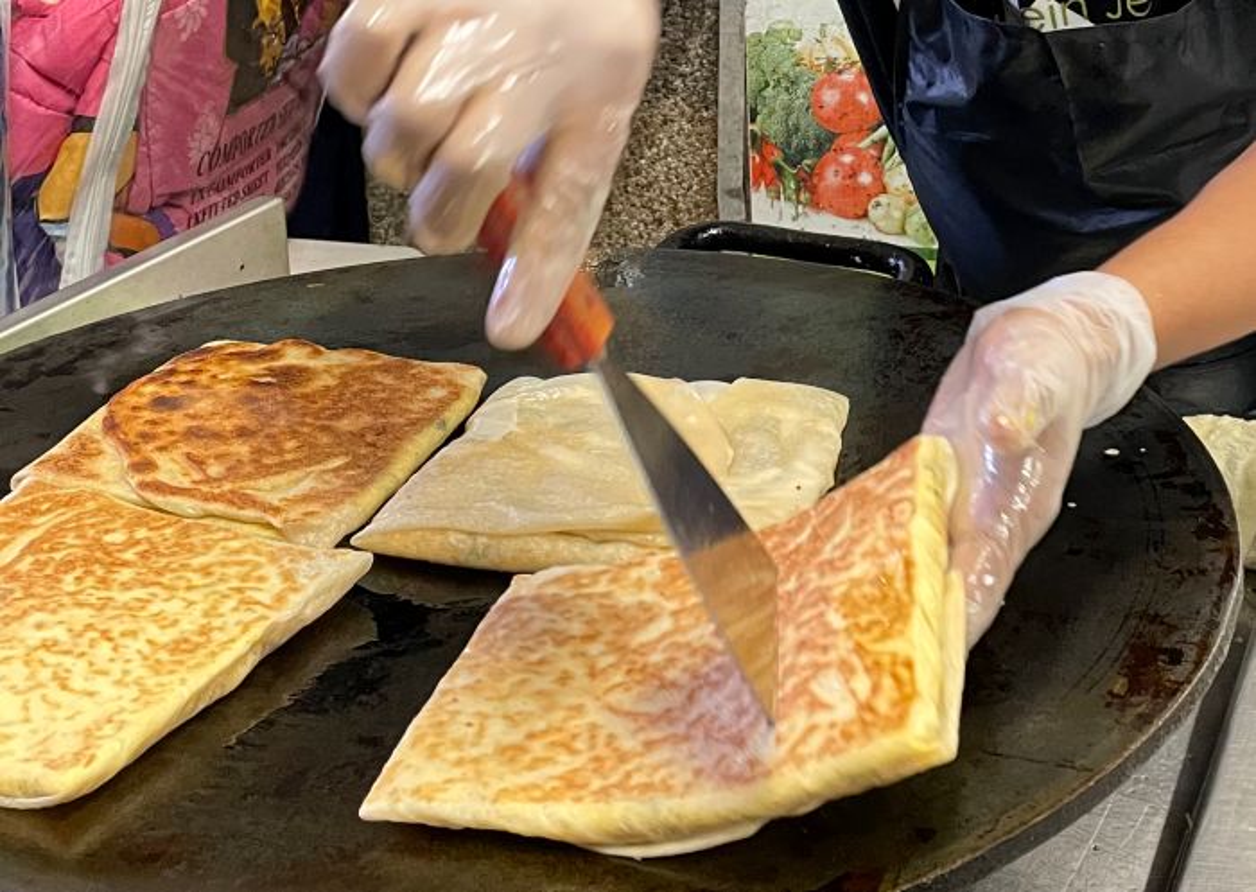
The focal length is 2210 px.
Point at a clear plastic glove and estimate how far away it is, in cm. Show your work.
Position in the image: (1032, 417)
Opposite edges: (968, 636), (1093, 273)
Span in pixels = √((1093 - 968)² + (636 - 273)²) = 384 px
Actual span ≈ 16.1 cm
Distance from the camera = focal length × actual span / span in pixels = 2210 × 16.1 / 384 = 92.7 cm
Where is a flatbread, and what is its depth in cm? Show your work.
Position in the image: (673, 697)
Opposite edges: (361, 810), (959, 594)
Span in pixels = √((959 - 361)² + (810 - 594)²) = 636 px
Actual span ≈ 23.5 cm
Distance from the camera = focal length × actual span / span in pixels = 2210 × 23.5 / 636 = 81.7 cm
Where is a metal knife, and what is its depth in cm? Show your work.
Position in the image: (668, 476)
Opposite edges: (501, 196), (776, 702)
Span in pixels = √((776 - 501)² + (702 - 196)²) = 576 px
Actual span ≈ 21.7 cm
Distance from the camera = focal length × actual span / span in pixels = 2210 × 21.7 / 576 = 83.3 cm
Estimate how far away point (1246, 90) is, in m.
1.202
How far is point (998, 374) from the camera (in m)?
0.925
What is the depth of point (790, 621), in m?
0.832
